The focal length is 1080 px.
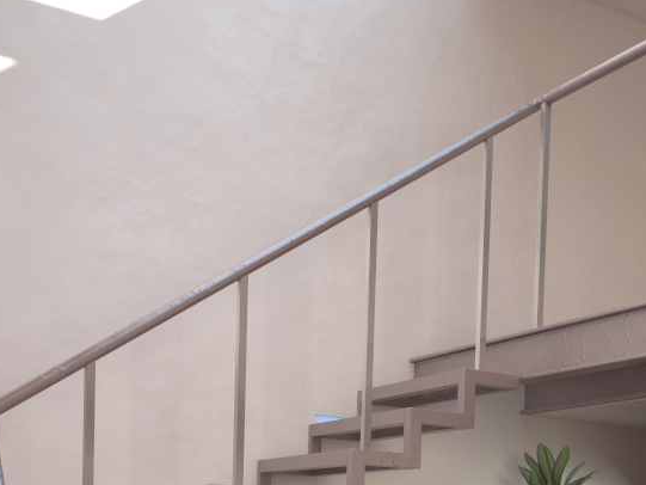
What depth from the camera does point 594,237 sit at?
20.2 feet

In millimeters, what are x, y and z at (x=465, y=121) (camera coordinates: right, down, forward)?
(722, -584, 5892)

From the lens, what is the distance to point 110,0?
5150 mm

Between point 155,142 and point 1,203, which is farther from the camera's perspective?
point 155,142

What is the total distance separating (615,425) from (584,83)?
2126 millimetres

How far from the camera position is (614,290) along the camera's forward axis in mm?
6154

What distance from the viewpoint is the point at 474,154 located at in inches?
231

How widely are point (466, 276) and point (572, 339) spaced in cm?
136

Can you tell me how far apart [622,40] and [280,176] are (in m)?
2.32

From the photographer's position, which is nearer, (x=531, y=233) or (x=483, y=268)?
(x=483, y=268)

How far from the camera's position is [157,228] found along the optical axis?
5009 millimetres

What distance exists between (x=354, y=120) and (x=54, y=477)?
2222 mm

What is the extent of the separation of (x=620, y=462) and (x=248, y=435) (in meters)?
2.26

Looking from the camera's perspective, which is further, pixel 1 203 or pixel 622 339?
pixel 1 203

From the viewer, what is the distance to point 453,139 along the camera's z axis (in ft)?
19.1

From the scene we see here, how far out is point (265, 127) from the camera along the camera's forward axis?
536 cm

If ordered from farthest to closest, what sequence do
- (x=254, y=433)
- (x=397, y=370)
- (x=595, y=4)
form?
(x=595, y=4)
(x=397, y=370)
(x=254, y=433)

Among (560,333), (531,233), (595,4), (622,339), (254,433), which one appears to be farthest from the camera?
(595,4)

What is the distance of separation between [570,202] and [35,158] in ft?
9.17

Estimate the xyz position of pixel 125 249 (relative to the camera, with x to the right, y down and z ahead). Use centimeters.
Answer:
(-83, 4, 492)

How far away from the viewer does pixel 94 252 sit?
191 inches

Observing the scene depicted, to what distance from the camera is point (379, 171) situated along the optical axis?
220 inches

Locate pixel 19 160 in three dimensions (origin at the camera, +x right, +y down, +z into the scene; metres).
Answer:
(-1.21, -0.29, 4.81)
